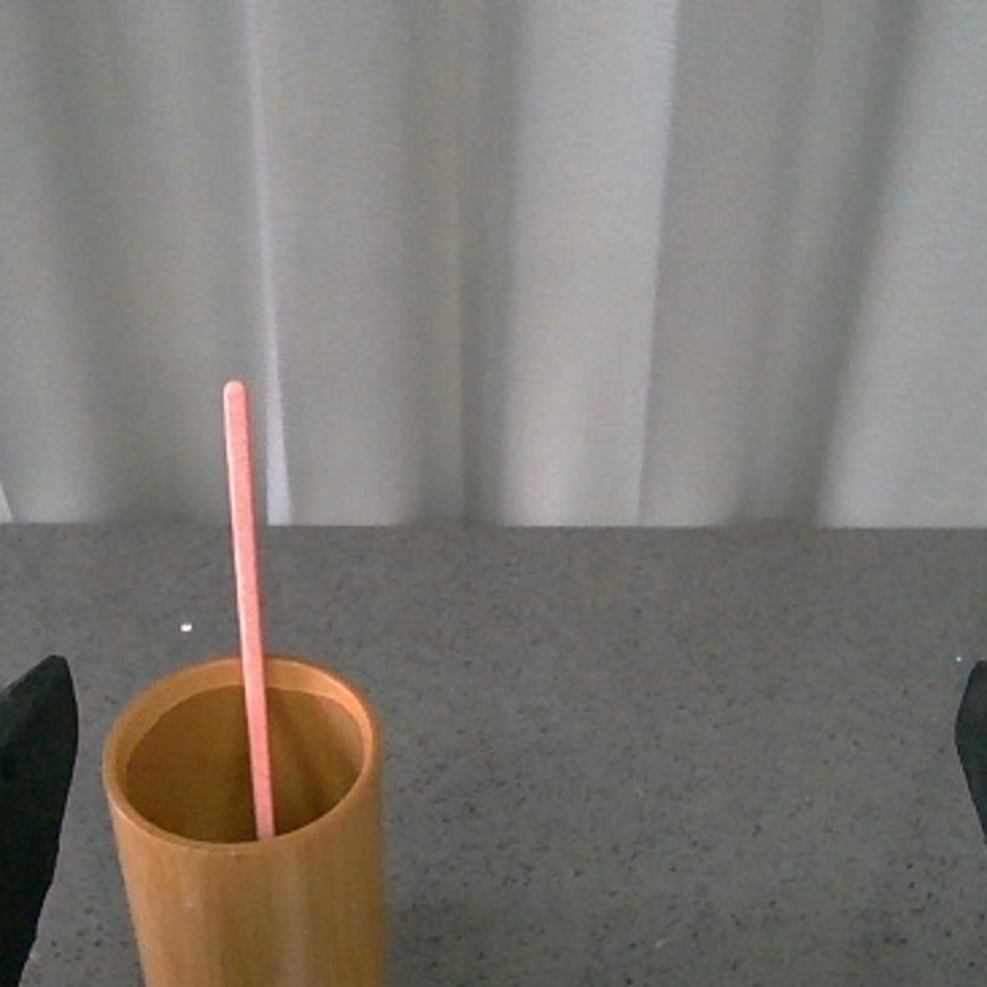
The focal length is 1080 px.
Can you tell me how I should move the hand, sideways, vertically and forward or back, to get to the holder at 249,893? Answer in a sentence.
Along the gripper's own axes, the holder at 249,893 is offset from the fingertips by 5.1 cm left, 18.0 cm down and 11.4 cm forward.
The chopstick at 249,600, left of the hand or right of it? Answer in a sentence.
To reach the chopstick at 249,600, the hand has to go left.
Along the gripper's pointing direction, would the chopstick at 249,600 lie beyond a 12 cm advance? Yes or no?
Yes
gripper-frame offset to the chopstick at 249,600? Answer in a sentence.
In the end effector's own frame, reaching the chopstick at 249,600 takes a move of 5.9 cm left, 14.4 cm down and 19.6 cm forward.
